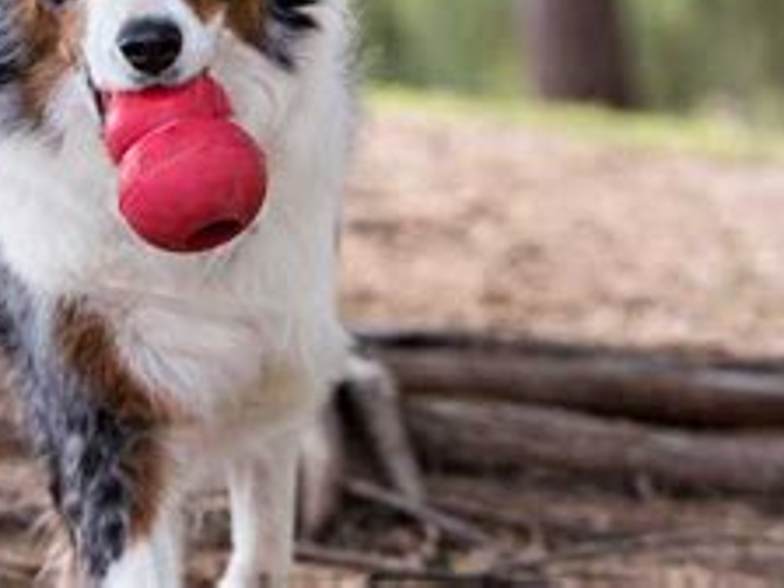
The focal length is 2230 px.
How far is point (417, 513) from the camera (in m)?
4.81
